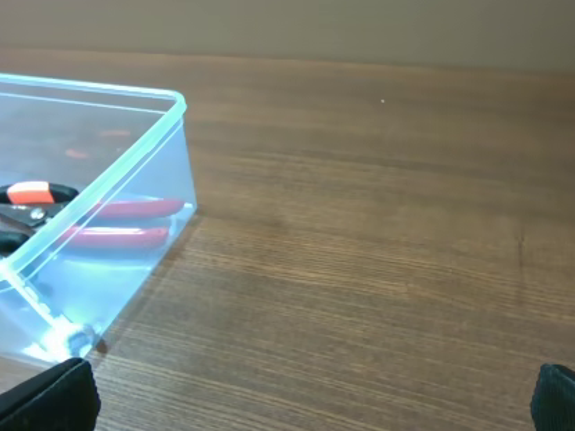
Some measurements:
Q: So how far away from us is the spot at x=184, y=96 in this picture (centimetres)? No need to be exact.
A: 55 cm
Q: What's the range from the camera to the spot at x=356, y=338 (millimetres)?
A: 273 mm
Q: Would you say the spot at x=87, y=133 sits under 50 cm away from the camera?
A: Yes
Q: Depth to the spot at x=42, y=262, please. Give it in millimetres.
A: 226 mm
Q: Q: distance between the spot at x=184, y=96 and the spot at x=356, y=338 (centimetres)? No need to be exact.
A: 39 cm
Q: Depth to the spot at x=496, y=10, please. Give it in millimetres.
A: 510 mm
